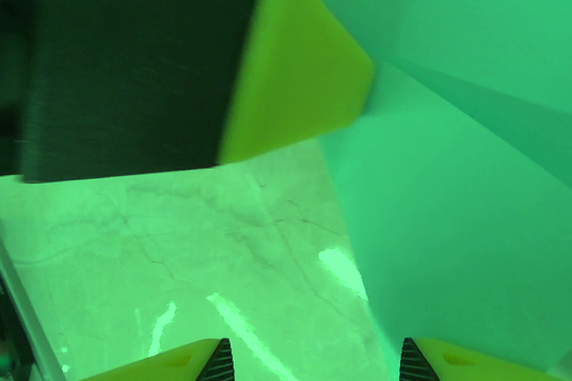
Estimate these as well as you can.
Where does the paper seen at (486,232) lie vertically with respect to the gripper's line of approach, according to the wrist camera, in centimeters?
up: 2.2 centimetres
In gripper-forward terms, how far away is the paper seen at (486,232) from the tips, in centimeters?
approx. 1.9 centimetres
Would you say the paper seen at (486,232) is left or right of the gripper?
right
